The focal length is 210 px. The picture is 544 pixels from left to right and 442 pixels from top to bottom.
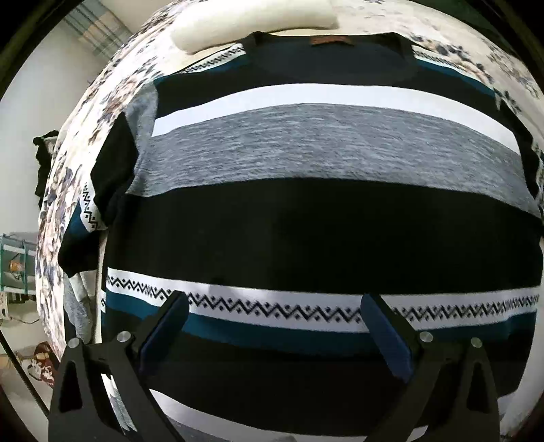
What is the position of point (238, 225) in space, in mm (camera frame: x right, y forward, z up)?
(-23, 143, 3)

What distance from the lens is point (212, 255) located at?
5.66 inches

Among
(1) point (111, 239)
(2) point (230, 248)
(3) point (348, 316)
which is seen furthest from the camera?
(1) point (111, 239)

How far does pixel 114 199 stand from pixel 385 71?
0.309 meters

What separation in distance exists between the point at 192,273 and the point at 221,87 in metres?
0.185

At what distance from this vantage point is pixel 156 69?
9.53 inches

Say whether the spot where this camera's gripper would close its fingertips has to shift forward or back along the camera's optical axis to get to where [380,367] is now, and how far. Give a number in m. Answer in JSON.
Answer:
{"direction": "back", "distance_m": 0.029}

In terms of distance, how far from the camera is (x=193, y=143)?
16.9cm

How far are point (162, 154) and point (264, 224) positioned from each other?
132 millimetres

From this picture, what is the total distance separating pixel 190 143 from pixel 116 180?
0.104 metres

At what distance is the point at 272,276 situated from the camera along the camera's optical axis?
131 mm

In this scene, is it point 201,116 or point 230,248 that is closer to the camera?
point 230,248

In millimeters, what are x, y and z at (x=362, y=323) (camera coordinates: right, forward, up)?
(56, 113, -59)

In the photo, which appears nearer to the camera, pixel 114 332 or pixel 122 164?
pixel 114 332

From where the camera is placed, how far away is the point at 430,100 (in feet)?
0.401

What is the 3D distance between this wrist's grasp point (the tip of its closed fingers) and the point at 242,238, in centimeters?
3.7

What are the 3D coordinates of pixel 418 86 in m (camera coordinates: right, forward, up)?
(0.139, 0.127, 0.138)

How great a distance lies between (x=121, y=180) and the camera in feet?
0.596

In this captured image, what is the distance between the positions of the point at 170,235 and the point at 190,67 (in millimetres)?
239

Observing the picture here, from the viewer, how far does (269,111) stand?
156mm

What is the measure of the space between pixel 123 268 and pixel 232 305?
4.78 inches

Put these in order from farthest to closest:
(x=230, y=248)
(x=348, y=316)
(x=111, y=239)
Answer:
(x=111, y=239), (x=230, y=248), (x=348, y=316)

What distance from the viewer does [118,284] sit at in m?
0.162

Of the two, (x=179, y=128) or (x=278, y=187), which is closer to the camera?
(x=278, y=187)

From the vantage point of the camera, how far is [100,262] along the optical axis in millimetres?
180

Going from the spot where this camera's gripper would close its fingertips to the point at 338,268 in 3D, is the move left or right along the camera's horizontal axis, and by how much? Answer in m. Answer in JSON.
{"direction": "right", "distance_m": 0.041}

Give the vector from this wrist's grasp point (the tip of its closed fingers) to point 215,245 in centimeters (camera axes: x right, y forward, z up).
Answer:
(-4.0, 1.4, 2.3)
